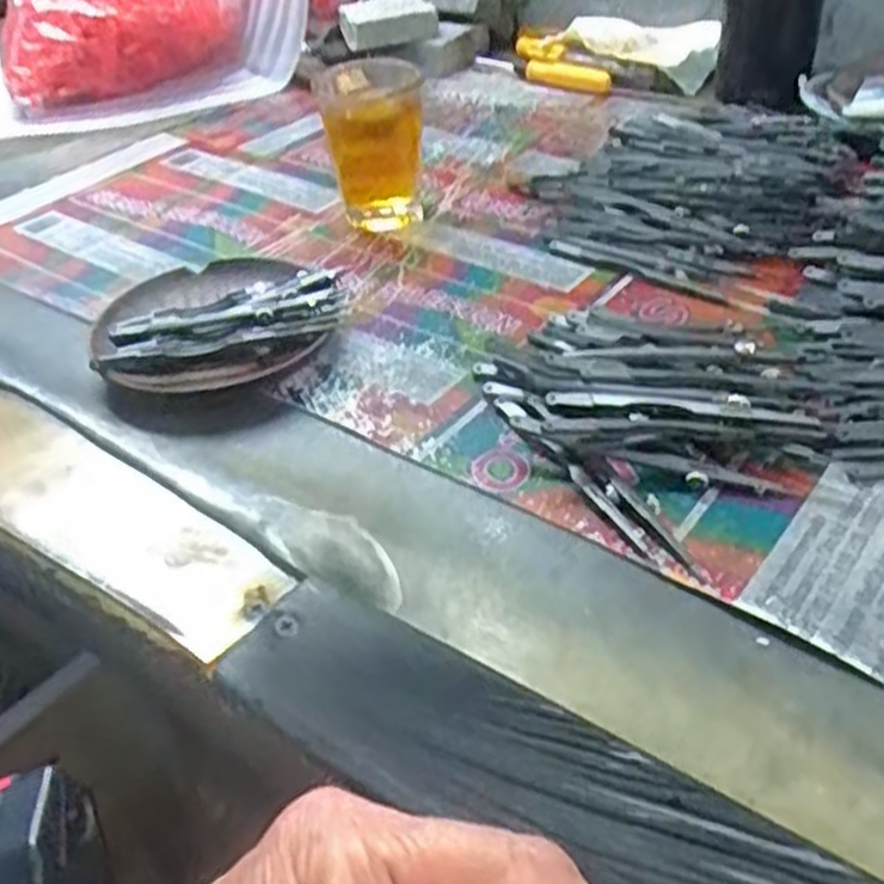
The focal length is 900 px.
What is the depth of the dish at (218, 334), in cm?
43.2
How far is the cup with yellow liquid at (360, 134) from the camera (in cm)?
52.0
